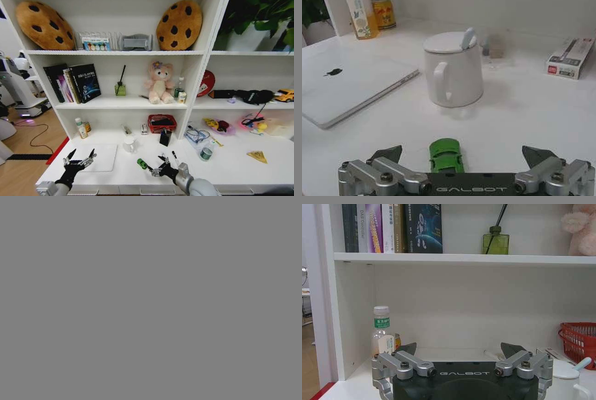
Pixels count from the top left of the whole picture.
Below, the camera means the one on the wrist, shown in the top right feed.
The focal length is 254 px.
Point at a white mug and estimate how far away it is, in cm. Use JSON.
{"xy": [453, 70], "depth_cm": 35.7}
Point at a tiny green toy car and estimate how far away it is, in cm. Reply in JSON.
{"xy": [445, 156], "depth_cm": 27.3}
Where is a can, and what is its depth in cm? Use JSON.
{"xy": [383, 13], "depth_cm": 74.4}
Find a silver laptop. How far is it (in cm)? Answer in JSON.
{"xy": [336, 83], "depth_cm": 47.7}
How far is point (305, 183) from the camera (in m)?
0.291
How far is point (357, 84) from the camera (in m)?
0.465
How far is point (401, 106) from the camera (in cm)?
40.8
